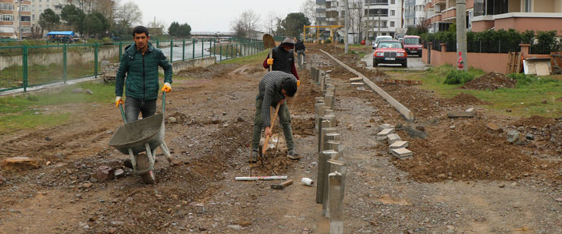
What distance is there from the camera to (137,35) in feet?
24.9

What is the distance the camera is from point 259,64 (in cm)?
3900

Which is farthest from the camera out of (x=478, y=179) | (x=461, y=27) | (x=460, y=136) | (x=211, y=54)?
(x=211, y=54)

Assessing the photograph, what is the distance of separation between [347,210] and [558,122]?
22.3ft

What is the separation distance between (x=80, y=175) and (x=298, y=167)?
3035 mm

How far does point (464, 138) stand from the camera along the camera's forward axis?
10.9 m

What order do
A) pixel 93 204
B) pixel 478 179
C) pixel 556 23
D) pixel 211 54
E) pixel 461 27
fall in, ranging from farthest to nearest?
pixel 211 54
pixel 556 23
pixel 461 27
pixel 478 179
pixel 93 204

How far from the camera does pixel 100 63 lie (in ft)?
77.5

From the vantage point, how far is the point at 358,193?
24.8 ft

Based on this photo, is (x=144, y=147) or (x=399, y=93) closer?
(x=144, y=147)

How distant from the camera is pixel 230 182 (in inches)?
318

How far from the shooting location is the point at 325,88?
17234 mm

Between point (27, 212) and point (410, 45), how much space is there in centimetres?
4695

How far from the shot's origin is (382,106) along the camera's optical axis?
1608 cm

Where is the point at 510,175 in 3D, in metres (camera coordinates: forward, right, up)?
(8.20, 3.06, -0.79)

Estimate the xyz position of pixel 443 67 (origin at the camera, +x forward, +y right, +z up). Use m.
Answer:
(29.16, 7.71, 2.35)

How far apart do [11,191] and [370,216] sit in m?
4.11

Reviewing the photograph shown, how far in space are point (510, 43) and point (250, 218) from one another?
2237cm

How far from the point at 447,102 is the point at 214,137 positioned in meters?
8.24

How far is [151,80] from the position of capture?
790 cm

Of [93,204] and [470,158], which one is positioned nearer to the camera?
[93,204]

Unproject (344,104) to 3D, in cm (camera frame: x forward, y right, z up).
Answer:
(1689, 175, 35)

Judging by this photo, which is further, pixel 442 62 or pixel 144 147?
pixel 442 62
